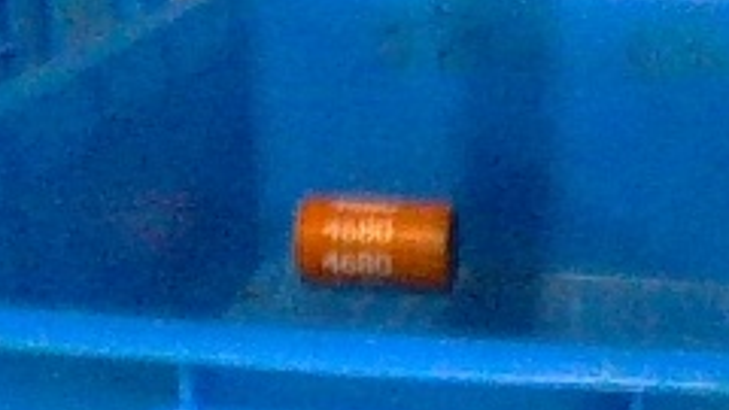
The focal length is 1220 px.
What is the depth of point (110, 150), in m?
0.447
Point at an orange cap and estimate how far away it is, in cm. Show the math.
Position in the image: (372, 241)
Opposite edges: (292, 239), (453, 246)
Apparent size = √((453 − 292)² + (246 − 239)²) = 161 px
Actual size ≈ 8.1 cm
Distance from the camera = focal length × actual size / apparent size = 1220 × 8.1 / 161 = 61.4 cm
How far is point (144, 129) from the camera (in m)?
0.481
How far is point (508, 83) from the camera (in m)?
0.626
